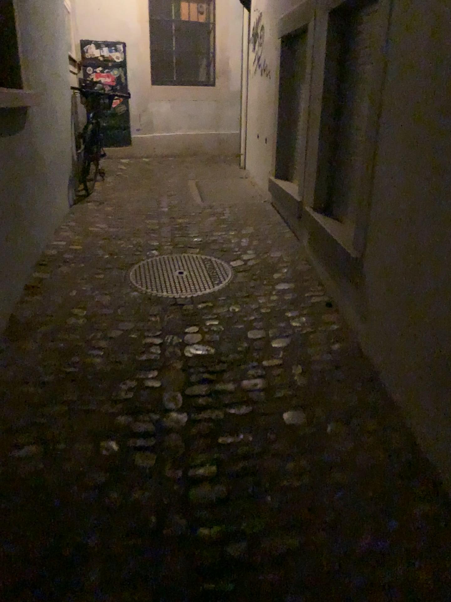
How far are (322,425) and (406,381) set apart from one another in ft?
1.17

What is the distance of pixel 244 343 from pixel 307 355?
0.32 m

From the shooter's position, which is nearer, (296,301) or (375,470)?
(375,470)

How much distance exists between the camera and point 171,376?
2207mm

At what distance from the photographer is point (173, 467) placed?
170 centimetres

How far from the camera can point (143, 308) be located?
2.82m

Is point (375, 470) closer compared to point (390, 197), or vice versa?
point (375, 470)

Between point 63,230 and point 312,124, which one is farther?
point 63,230

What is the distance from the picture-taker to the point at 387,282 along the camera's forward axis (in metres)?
2.01

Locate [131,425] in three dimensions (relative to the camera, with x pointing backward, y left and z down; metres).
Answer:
(-1.89, 0.35, 0.50)

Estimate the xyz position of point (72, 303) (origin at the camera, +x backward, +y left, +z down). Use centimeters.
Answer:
(-281, 86, 5)

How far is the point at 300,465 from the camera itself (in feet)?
5.59

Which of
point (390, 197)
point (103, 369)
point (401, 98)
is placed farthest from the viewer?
point (103, 369)

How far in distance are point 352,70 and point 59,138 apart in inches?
93.9

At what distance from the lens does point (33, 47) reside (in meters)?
3.28

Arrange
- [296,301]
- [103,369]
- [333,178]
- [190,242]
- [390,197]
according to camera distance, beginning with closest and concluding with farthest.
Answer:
[390,197] < [103,369] < [296,301] < [333,178] < [190,242]

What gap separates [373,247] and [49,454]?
1.58 metres

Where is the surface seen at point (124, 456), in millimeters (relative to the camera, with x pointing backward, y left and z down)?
(-1744, 351, 567)

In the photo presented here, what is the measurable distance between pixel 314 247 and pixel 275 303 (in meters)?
0.74

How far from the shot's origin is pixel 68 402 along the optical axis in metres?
2.01

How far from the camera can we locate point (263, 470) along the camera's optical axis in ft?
5.56

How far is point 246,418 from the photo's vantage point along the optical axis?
1938 mm

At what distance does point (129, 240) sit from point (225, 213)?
3.33 feet
